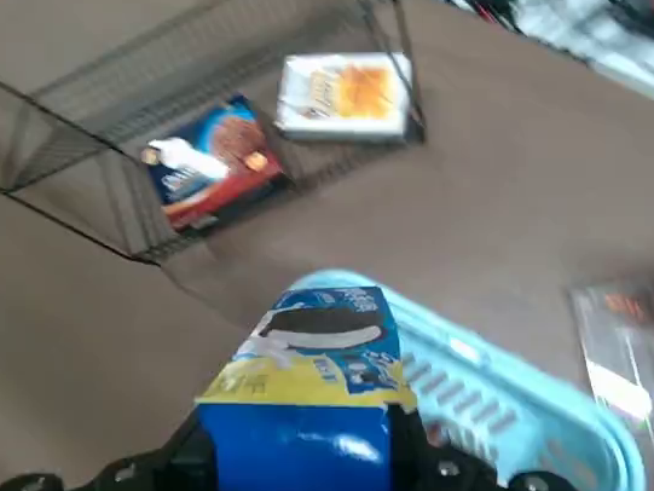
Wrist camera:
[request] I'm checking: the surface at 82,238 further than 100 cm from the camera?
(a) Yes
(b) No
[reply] b
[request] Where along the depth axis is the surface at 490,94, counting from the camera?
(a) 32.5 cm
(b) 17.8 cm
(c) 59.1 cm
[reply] c
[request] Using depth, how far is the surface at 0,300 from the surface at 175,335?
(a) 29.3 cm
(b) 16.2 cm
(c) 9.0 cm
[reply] a
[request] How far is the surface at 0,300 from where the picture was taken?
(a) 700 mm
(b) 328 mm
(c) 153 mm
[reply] a
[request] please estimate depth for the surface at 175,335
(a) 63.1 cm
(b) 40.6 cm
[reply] a
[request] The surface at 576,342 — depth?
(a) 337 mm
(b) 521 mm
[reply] b
